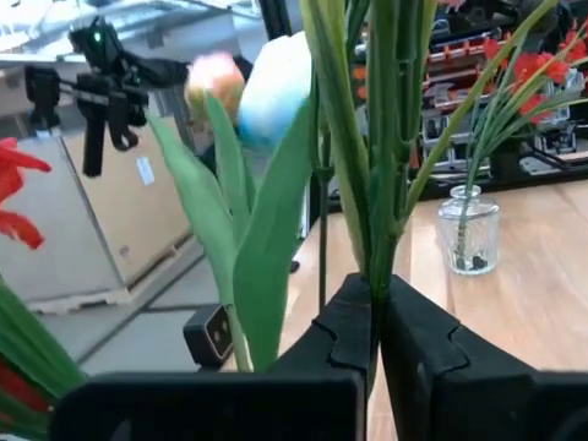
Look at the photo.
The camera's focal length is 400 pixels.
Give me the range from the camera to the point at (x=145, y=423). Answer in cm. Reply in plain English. Roughly 4 centimeters.
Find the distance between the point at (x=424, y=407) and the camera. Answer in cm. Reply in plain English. Around 6 centimeters.
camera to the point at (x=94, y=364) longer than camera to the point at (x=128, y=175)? no
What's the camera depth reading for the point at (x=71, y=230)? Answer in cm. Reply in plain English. It's roughly 259 centimeters from the lens.
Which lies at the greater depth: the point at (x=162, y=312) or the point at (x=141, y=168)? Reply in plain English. The point at (x=141, y=168) is deeper.
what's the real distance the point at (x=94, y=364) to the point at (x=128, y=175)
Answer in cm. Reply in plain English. Around 147 centimeters.
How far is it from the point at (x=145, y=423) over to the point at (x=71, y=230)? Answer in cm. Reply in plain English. Just about 289 centimeters.
